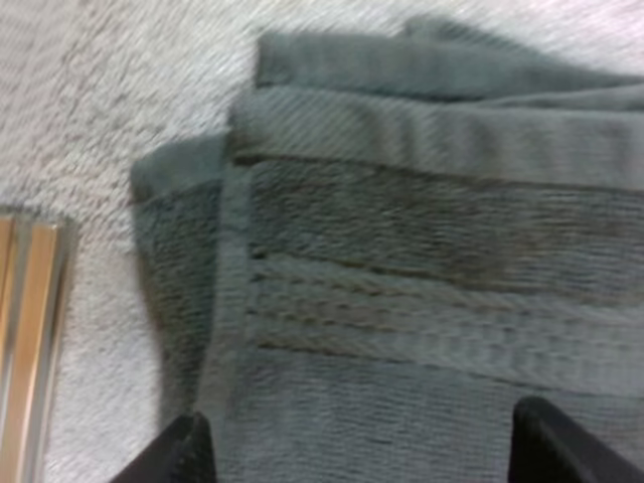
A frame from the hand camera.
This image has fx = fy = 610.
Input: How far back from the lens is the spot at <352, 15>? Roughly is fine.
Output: About 0.19 m.
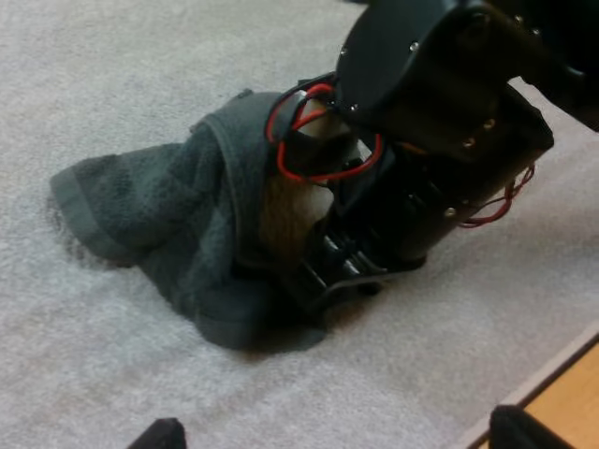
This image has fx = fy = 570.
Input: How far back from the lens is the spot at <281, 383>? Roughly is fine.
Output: About 0.35 m.
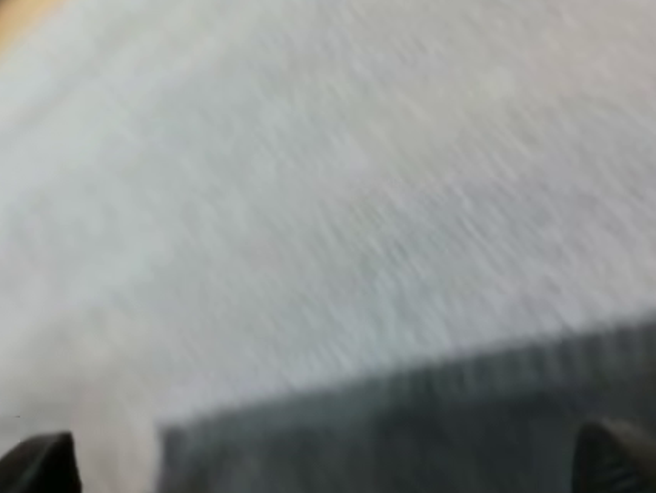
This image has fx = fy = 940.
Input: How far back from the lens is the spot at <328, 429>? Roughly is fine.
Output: About 0.34 m.
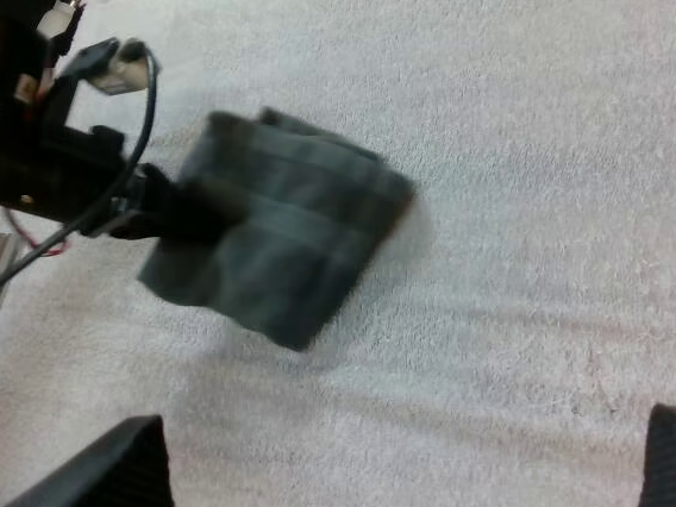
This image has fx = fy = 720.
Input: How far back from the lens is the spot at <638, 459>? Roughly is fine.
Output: About 0.37 m.
